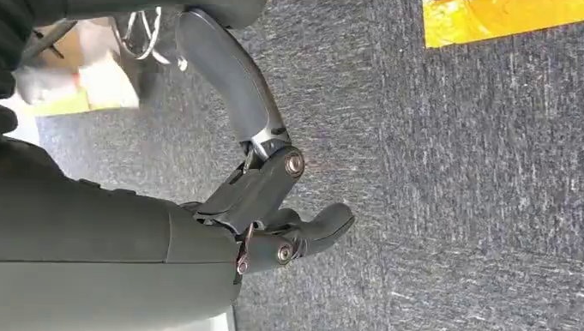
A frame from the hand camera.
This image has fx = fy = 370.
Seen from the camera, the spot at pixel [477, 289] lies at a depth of 601 mm.
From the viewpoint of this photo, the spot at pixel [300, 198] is 821 mm away.
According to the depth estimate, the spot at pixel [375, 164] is 679 mm from the camera.
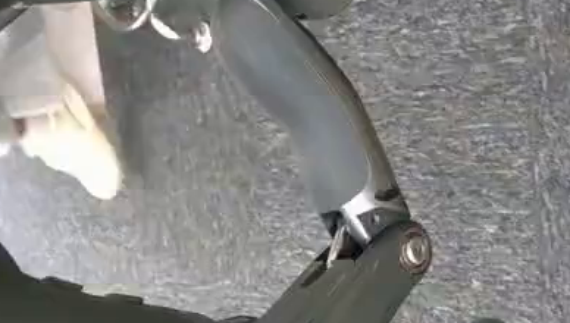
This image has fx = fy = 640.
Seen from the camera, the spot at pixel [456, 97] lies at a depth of 707 mm.
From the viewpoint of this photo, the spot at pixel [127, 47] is 1310 mm away.
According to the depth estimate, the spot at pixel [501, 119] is 661 mm from the camera.
